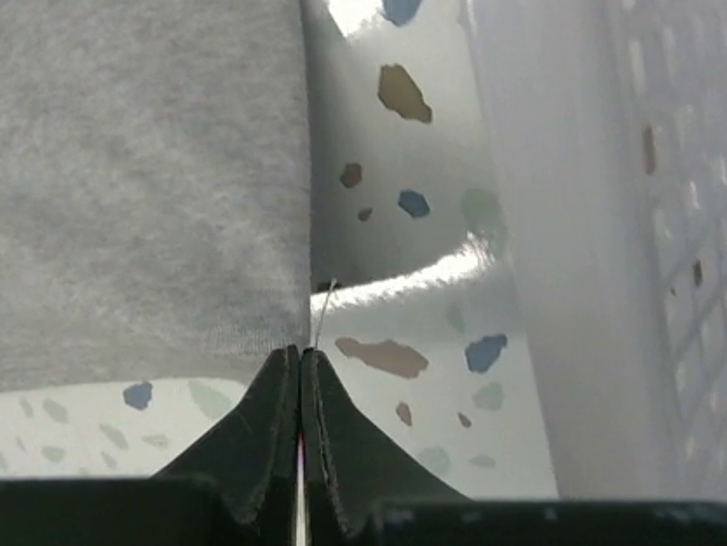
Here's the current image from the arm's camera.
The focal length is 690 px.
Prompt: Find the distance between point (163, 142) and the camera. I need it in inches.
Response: Approximately 8.6 in.

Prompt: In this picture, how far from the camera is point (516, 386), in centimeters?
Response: Depth: 20.7 cm.

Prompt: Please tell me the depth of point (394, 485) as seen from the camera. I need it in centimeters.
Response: I'd estimate 7.9 cm.

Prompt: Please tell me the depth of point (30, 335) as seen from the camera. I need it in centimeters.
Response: I'd estimate 27.2 cm.

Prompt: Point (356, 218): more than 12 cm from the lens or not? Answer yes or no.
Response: Yes

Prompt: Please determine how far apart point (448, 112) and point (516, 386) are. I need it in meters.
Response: Looks like 0.082 m.

